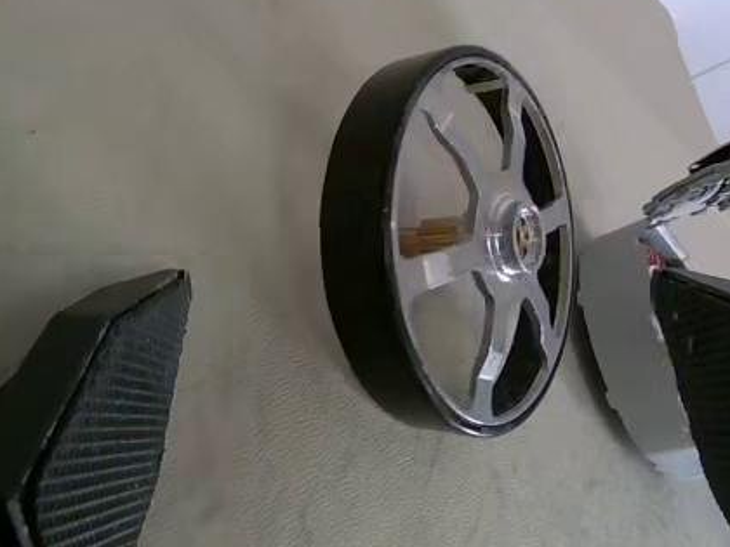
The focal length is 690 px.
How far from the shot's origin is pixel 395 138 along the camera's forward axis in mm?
125

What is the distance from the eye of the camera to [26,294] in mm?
93

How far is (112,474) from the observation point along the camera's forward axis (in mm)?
72

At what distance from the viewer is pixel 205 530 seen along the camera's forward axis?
0.341 feet

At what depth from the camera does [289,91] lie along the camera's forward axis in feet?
0.503

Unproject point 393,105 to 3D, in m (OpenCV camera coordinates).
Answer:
(0.005, -0.033, 0.130)

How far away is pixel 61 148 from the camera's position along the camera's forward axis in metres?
0.104

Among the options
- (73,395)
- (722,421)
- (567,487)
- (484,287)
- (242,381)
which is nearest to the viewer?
(73,395)

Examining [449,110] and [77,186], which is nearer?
[77,186]

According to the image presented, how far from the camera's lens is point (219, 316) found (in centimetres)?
11.8

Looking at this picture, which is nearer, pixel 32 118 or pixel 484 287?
pixel 32 118

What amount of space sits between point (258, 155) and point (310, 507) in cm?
6.8

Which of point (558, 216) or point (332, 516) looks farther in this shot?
point (558, 216)

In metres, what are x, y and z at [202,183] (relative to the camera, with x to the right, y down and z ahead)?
(-0.030, -0.017, 0.123)

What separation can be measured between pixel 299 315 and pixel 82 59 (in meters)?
0.060

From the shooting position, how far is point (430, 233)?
140 mm

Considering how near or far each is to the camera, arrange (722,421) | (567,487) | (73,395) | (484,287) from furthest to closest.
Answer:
(567,487) → (484,287) → (722,421) → (73,395)

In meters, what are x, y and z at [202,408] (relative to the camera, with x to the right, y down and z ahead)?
(-0.026, 0.022, 0.110)

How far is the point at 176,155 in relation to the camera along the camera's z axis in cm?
12.1

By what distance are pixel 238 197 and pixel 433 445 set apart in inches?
2.80

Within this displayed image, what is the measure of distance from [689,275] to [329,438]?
6.9 centimetres

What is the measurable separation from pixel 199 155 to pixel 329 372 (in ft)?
0.159

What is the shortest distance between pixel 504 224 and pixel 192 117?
0.230ft
